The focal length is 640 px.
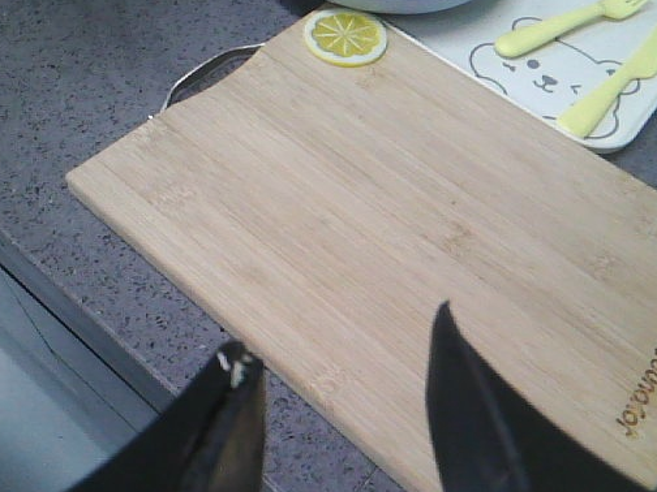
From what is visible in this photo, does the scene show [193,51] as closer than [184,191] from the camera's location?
No

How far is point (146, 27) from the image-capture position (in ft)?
1.477

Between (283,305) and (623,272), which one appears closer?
(283,305)

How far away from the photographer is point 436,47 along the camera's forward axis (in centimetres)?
46.7

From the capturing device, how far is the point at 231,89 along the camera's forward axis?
1.330ft

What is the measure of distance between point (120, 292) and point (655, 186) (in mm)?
337

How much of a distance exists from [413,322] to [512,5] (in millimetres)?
303

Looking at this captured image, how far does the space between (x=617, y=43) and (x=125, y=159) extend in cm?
37.4

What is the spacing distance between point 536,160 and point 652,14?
0.718ft

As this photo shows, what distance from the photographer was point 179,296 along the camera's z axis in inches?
13.52

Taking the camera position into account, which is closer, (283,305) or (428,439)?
(428,439)

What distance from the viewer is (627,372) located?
0.328 meters

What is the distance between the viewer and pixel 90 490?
7.2 centimetres

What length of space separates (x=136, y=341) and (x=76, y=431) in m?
0.959

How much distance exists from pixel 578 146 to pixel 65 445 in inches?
41.73

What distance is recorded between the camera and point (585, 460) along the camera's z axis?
0.075m

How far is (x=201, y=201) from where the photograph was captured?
14.13 inches

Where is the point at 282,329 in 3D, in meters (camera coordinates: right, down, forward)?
(-0.023, 0.042, 0.323)

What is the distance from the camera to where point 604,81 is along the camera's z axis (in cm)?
46.0

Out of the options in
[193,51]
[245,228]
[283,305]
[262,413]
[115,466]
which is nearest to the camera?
[115,466]

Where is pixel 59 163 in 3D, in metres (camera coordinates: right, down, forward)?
(-0.160, -0.049, 0.382)

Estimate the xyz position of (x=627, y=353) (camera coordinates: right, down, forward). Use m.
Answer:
(0.153, 0.055, 0.334)

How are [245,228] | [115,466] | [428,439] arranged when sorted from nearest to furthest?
[115,466] → [428,439] → [245,228]
